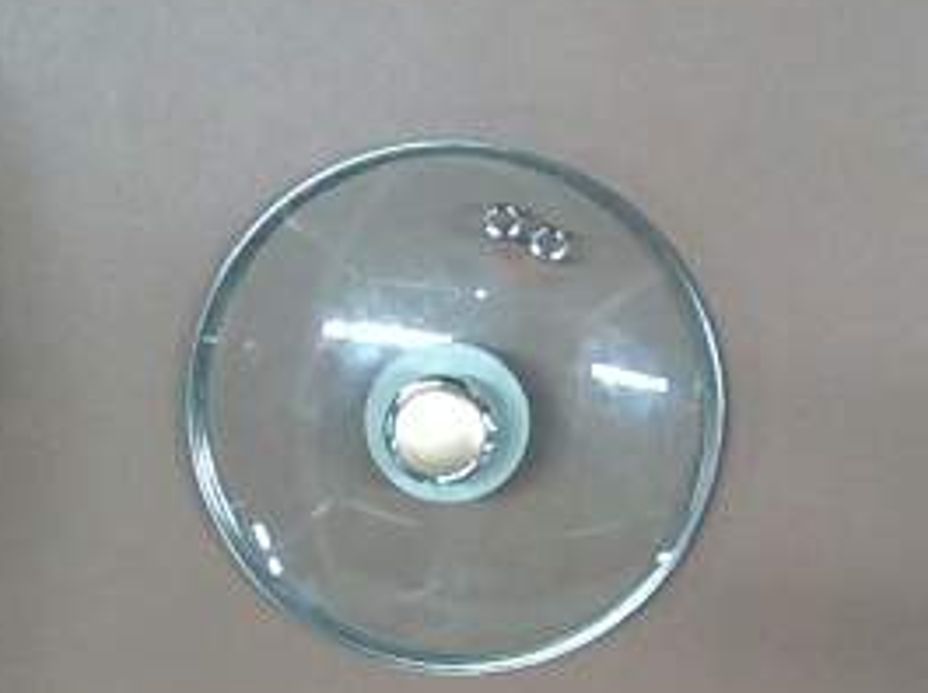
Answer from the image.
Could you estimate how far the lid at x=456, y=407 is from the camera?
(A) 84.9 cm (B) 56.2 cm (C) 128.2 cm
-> B
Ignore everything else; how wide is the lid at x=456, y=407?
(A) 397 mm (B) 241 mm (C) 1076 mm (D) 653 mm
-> B
